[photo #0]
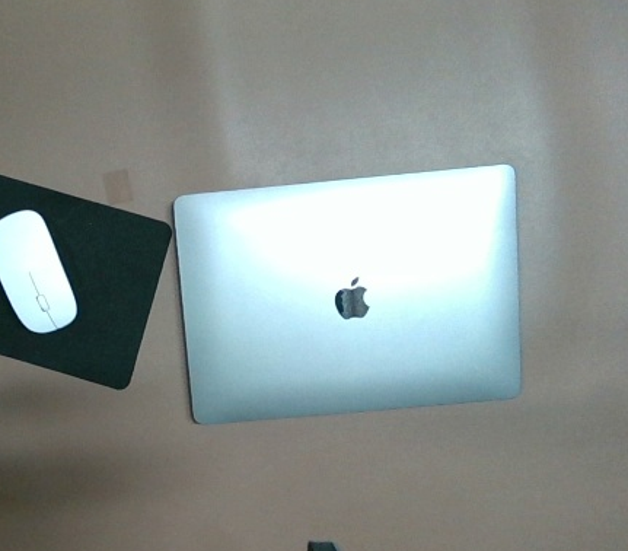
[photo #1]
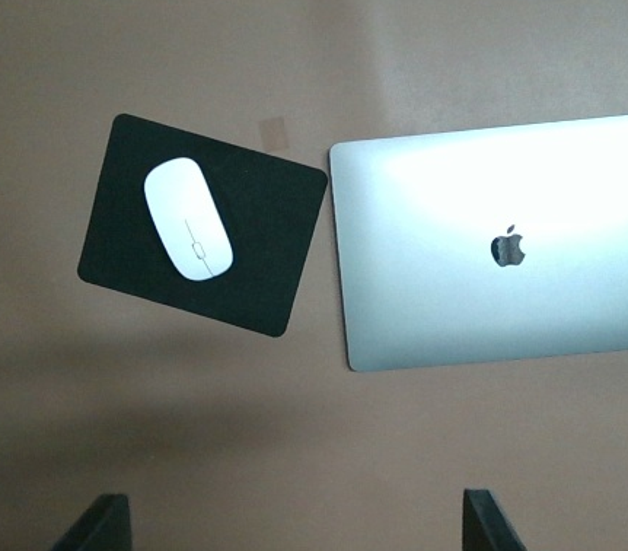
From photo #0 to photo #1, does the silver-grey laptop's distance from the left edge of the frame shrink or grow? Grow
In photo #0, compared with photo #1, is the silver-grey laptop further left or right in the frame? Left
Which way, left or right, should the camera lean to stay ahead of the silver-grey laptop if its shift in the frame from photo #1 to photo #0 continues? Left
